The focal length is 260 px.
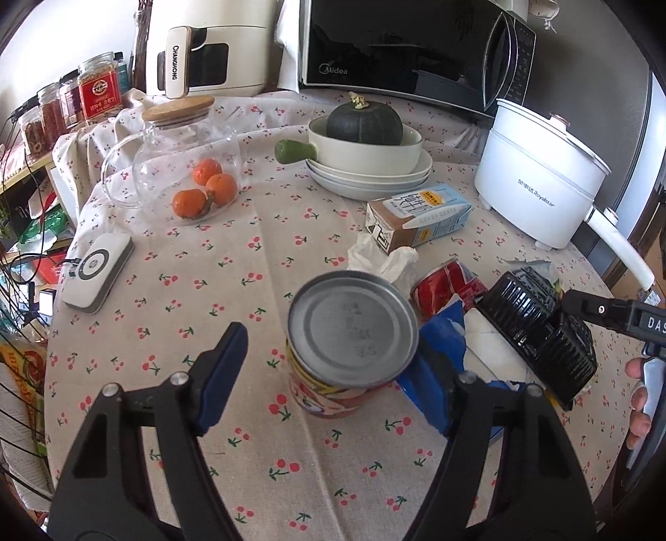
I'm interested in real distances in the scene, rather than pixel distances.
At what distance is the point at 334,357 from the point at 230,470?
11.0 centimetres

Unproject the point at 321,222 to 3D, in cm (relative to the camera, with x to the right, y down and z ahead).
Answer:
(-0.1, -4.1, 26.7)

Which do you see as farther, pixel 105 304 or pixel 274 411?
pixel 105 304

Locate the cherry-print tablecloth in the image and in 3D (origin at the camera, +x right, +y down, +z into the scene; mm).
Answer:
(187, 291), at (-111, 25, 191)

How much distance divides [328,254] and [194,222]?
0.15m

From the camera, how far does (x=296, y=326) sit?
0.08 meters

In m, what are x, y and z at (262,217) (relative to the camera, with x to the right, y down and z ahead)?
(-0.063, -0.047, 0.264)

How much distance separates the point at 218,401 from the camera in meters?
0.07

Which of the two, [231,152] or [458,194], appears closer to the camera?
[458,194]

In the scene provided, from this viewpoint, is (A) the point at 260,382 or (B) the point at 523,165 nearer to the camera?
(A) the point at 260,382

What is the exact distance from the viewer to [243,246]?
23.3 cm

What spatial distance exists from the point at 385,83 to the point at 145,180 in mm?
345

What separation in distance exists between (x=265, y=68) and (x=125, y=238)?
0.36m

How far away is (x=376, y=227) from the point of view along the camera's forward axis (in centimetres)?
24.3

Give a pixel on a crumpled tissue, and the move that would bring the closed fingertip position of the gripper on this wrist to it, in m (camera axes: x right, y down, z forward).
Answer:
[382,260], offset (0.047, -0.036, 0.062)

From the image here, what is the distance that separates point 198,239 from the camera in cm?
23.5

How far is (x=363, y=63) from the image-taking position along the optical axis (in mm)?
275

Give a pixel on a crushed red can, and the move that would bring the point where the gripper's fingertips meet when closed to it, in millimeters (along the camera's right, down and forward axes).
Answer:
(447, 283), offset (93, -19, 43)

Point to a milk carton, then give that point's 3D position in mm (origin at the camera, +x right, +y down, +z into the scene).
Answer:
(420,217), at (93, -42, 227)

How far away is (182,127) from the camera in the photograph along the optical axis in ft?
0.66

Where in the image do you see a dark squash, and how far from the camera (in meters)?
(364, 125), 0.264 meters

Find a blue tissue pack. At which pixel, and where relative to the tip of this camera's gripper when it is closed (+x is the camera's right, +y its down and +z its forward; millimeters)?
[447, 333], offset (74, 8, 4)

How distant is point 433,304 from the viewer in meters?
0.17
